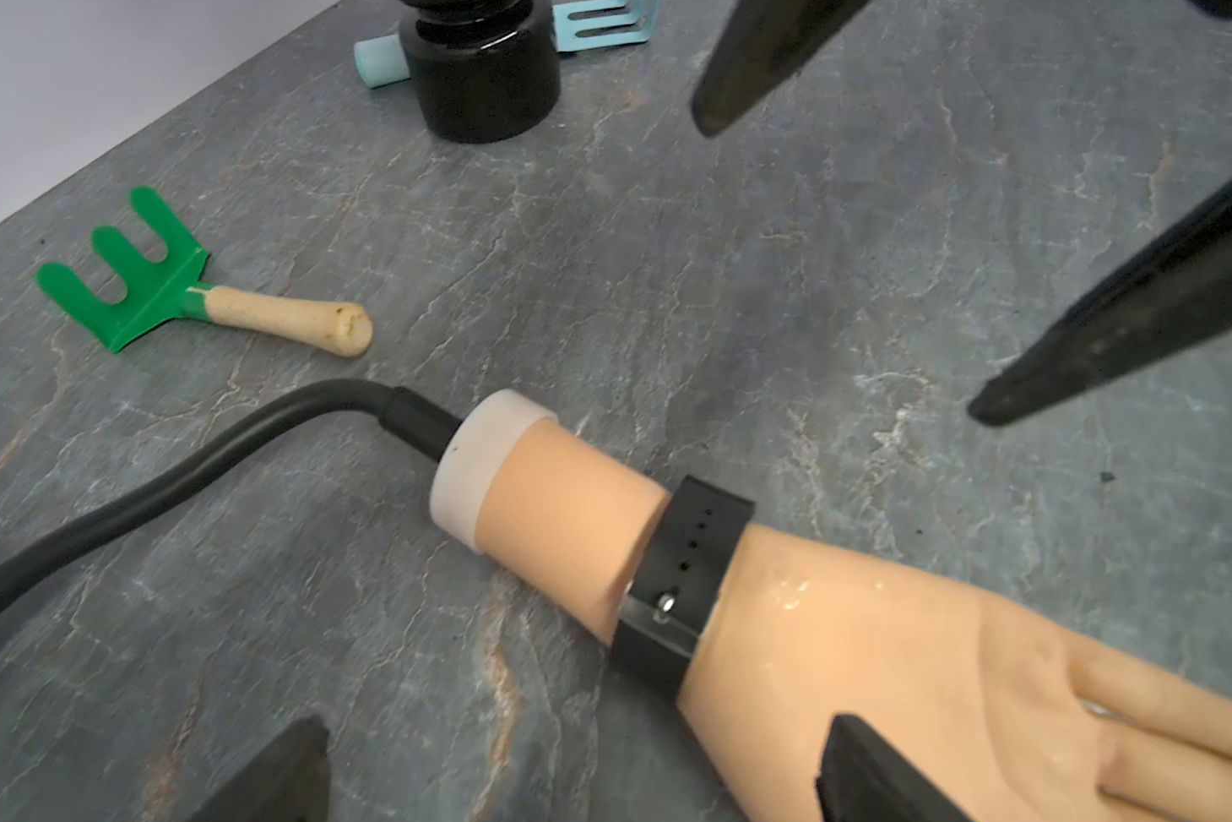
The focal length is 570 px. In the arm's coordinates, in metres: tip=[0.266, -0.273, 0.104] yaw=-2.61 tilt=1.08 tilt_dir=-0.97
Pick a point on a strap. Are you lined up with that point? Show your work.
Strap: at (671, 595)
Where the gripper would land if lowered straight down: (603, 792)
Gap right in the image ≈ 0.022 m
Gap up in the image ≈ 0.035 m
Image right, in the arm's axes = (cos(yaw), sin(yaw)) = (cos(-2.61), sin(-2.61)) = (-0.862, -0.507)
Image up, in the arm's axes = (-sin(yaw), cos(yaw)) = (0.507, -0.862)
Move = gap right × image right + gap up × image up = 0.022 × (-0.862, -0.507) + 0.035 × (0.507, -0.862) = (-0.001, -0.041) m
Target = tip + move = (0.266, -0.273) + (-0.001, -0.041) = (0.265, -0.314) m
Length of the move = √((-0.001)² + (-0.041)²) = 0.041 m
Lined up (within 0.02 m)? 0.041 ≥ 0.02, so no
